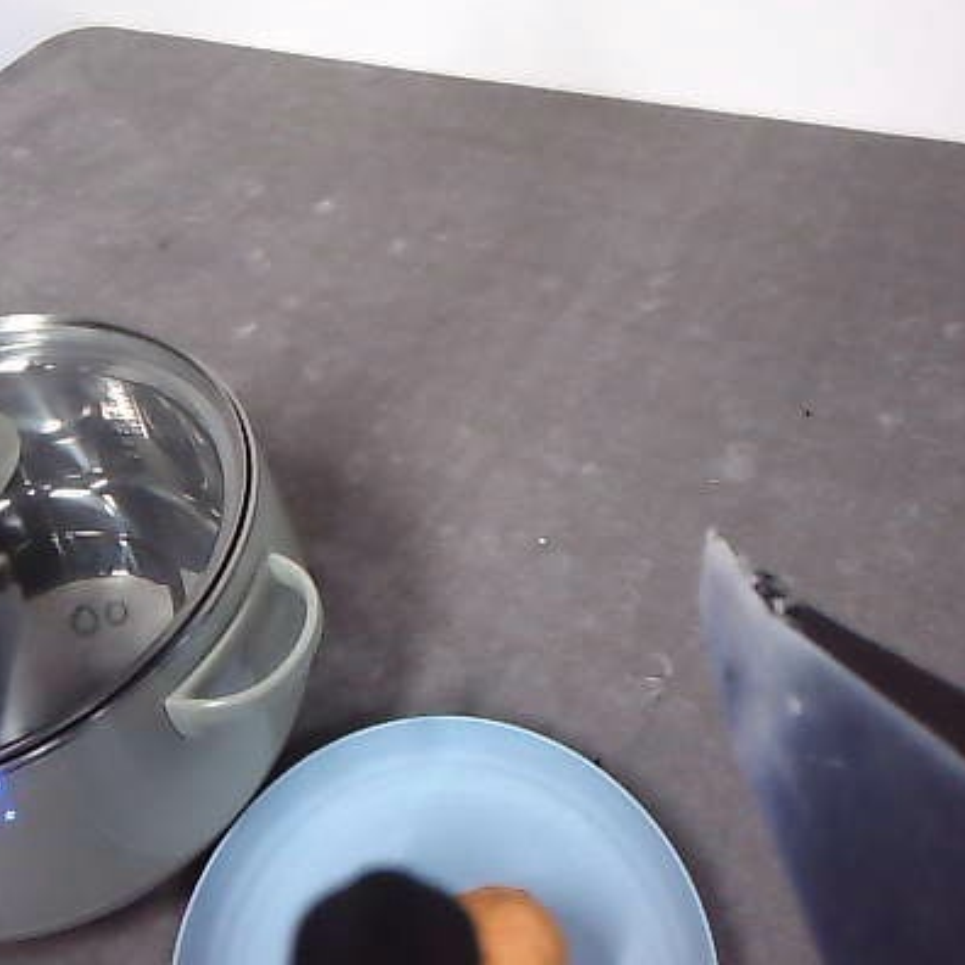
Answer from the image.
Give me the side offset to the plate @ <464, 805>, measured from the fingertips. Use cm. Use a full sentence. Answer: To be in line with the plate @ <464, 805>, the fingertips should slide 4.1 centimetres right.
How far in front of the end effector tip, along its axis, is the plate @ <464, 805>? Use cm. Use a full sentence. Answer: The forward offset of the plate @ <464, 805> from the gripper's fingertips along the gripper's axis is 25.1 centimetres.
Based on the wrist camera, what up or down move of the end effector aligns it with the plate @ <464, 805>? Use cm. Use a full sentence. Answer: In the gripper frame, the vertical correction needed to align with the plate @ <464, 805> is 26.3 centimetres down.
